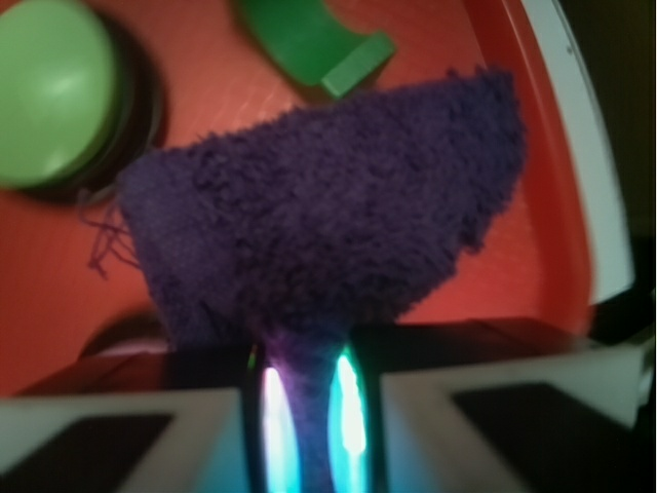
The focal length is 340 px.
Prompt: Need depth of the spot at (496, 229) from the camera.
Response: ~0.156 m

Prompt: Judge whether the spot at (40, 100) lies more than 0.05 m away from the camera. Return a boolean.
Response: true

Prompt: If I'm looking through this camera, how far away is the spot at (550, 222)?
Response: ~0.150 m

